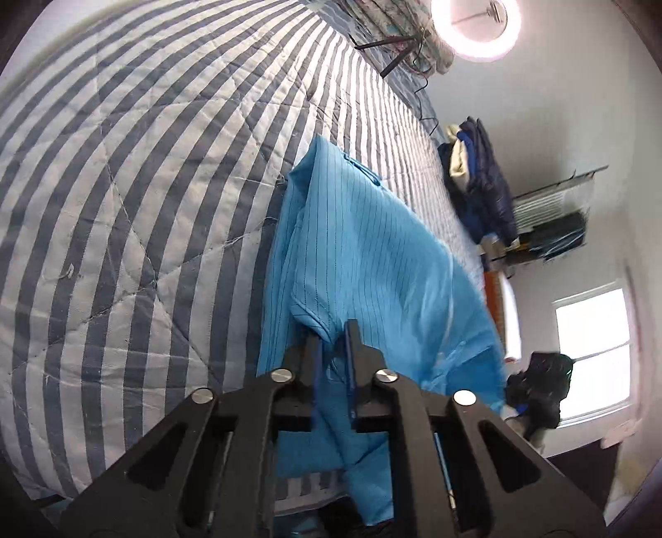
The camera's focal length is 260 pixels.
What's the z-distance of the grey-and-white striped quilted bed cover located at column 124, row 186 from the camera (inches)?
4
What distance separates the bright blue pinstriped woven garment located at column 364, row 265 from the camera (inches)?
7
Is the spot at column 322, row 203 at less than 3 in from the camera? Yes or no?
no
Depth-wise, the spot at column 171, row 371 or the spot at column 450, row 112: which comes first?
spot at column 171, row 371
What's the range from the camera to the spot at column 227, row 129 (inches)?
7
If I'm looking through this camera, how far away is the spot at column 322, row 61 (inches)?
13
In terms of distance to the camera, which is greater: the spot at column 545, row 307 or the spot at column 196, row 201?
spot at column 545, row 307
